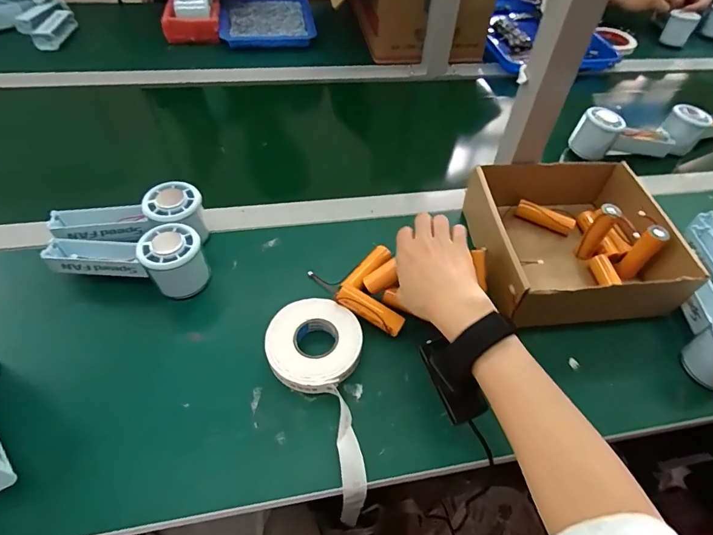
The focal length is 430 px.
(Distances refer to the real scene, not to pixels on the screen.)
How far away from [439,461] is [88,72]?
78.8cm

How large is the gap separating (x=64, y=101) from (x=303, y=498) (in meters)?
1.22

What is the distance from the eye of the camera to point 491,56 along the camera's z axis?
2.630 ft

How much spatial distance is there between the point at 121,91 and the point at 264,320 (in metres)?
1.01

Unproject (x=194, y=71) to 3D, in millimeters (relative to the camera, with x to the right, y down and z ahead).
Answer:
(-274, -333, 738)

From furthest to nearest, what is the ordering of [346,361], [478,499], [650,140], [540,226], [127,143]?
[127,143]
[478,499]
[650,140]
[540,226]
[346,361]

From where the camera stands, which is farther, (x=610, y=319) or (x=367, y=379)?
(x=610, y=319)

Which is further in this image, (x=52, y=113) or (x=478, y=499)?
(x=52, y=113)

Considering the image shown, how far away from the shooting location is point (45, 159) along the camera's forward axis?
4.139 feet

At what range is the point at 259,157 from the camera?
4.116 feet

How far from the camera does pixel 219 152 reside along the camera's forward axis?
4.203 ft

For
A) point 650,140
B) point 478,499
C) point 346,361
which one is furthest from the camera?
point 478,499

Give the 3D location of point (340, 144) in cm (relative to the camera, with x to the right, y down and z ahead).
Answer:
(-4.2, -34.5, 120.3)

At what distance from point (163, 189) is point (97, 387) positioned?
0.21 m

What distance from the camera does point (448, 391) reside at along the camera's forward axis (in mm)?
336

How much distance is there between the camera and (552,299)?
0.40 m

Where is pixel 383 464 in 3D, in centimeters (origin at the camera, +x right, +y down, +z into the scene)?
(2.3, 16.6, 36.0)

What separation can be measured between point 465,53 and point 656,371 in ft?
2.06

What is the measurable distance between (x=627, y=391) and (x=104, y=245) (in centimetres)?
54.2

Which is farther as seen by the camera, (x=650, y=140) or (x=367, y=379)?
(x=650, y=140)

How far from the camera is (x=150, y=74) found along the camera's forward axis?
2.370 ft

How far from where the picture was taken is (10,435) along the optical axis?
1.232ft

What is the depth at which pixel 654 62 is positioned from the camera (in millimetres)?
846
